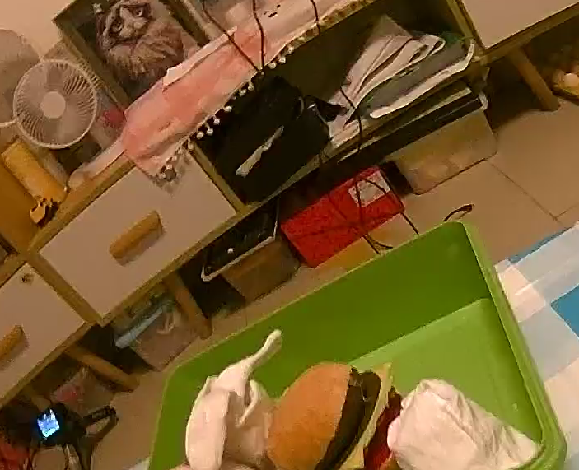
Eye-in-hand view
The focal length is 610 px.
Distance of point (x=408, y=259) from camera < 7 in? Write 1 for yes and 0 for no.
0
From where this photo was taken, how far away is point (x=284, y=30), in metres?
1.070
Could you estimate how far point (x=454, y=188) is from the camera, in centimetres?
116.1
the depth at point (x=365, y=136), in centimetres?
112.5
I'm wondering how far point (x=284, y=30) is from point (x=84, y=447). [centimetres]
95.5
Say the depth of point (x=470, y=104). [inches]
42.9
